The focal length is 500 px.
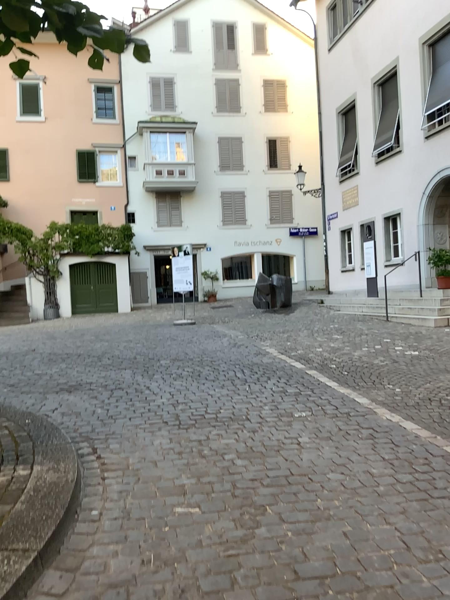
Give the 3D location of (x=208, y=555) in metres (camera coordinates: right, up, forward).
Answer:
(-0.07, -1.24, 2.36)

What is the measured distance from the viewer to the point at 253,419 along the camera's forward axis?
452 centimetres

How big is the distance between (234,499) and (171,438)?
3.90 ft

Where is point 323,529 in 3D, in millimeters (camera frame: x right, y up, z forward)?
(519, -1234, 2602)

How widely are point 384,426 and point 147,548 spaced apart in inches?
103

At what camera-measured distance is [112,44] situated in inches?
128

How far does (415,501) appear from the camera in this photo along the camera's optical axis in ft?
9.71

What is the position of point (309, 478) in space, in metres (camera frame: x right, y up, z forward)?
(0.56, -1.21, 3.25)

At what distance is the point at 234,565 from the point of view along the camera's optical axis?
2.29 metres

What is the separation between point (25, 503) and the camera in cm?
265

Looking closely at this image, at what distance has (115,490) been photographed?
3033 millimetres

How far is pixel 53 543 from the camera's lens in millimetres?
2383

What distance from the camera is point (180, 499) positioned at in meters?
2.92

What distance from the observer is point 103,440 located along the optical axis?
12.9 feet

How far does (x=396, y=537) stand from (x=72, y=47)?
333 cm
